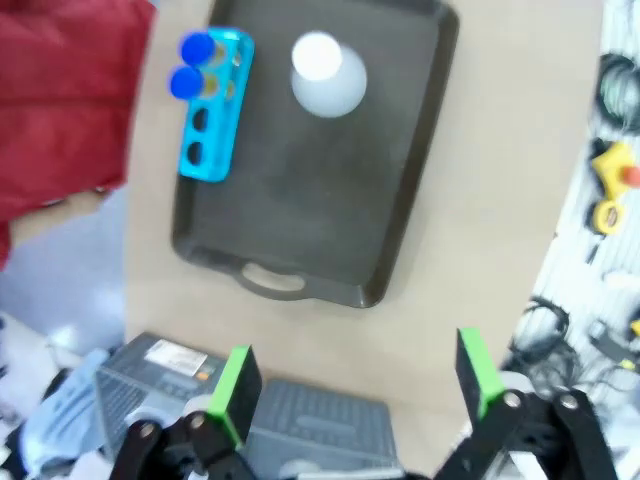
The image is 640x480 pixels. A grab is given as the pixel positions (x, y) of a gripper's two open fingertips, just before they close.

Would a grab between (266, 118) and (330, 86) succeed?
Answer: No

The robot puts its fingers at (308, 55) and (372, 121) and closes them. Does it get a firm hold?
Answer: No

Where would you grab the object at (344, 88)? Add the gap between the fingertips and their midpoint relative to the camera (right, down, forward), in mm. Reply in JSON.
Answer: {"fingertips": [[287, 78], [353, 48]], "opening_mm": 64, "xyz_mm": [-2, -157, 286]}

